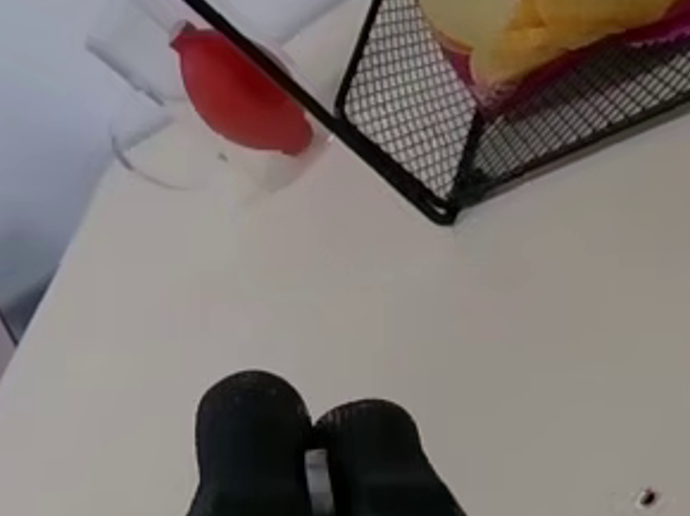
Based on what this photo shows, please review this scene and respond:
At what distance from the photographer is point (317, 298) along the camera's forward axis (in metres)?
0.424

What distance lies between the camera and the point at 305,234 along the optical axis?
47.0cm

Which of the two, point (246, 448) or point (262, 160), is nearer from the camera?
point (246, 448)

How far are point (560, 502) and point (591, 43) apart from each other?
160 millimetres

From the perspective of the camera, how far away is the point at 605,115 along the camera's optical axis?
0.345 meters

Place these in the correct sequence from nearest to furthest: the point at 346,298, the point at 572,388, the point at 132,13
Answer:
1. the point at 572,388
2. the point at 346,298
3. the point at 132,13

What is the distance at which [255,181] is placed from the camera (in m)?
0.542

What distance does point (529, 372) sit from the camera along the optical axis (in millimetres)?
299

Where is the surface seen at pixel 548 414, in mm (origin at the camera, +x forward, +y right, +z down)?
(281, 59, 46)

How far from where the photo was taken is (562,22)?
32.2 centimetres

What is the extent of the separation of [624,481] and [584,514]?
0.53 inches

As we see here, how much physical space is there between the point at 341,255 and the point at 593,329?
0.161 metres

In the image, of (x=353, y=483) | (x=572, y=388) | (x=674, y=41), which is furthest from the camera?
(x=674, y=41)

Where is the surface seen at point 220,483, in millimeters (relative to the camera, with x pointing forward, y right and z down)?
(80, -11, 20)

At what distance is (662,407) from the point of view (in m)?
0.255

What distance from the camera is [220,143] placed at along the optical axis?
51.9cm

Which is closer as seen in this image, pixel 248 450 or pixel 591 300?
pixel 248 450

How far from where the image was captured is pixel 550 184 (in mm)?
351

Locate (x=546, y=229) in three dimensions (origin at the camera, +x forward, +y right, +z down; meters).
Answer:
(0.338, 0.068, -0.009)

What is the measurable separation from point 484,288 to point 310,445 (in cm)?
25.4

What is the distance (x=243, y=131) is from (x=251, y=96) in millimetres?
20

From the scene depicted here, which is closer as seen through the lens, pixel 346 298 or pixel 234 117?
pixel 346 298

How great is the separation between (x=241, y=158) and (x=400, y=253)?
0.158m
